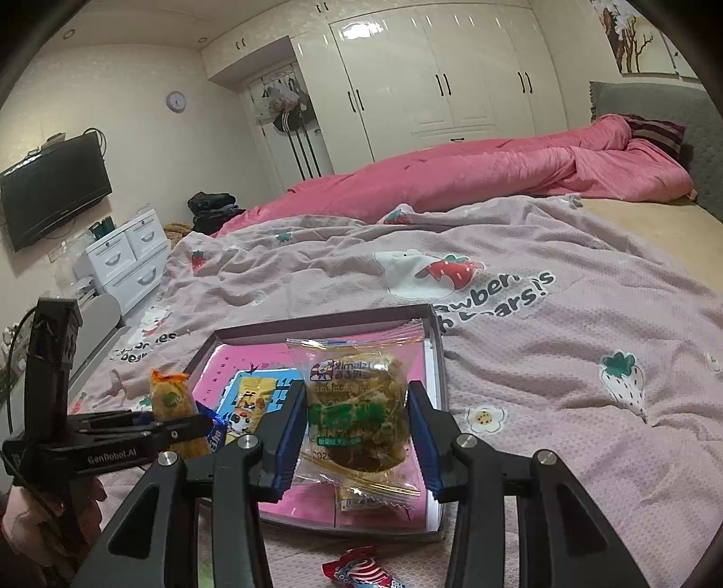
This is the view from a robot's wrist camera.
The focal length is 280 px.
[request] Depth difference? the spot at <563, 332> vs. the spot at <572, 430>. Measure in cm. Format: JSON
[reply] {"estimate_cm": 6.2}
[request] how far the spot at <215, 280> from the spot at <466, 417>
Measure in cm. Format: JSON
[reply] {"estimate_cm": 59.0}
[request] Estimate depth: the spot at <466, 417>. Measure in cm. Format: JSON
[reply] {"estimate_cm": 20.3}
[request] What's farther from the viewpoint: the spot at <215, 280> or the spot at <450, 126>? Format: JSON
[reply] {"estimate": "spot at <450, 126>"}
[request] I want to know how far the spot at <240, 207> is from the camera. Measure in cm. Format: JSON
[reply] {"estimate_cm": 256.3}
